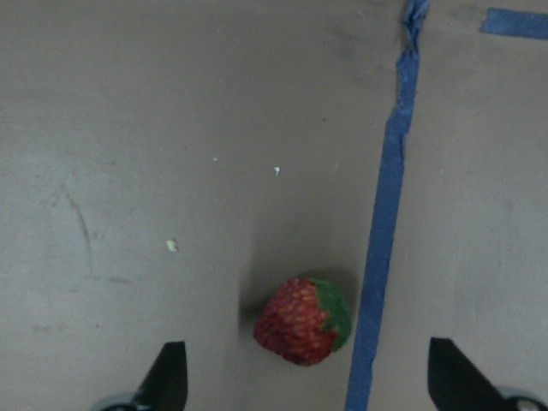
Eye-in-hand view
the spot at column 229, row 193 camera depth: 168 millimeters
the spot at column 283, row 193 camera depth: 168 millimeters
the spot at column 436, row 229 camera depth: 170 millimeters
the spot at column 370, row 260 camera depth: 172 millimeters
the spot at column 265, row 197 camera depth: 168 millimeters
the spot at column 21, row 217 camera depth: 169 millimeters
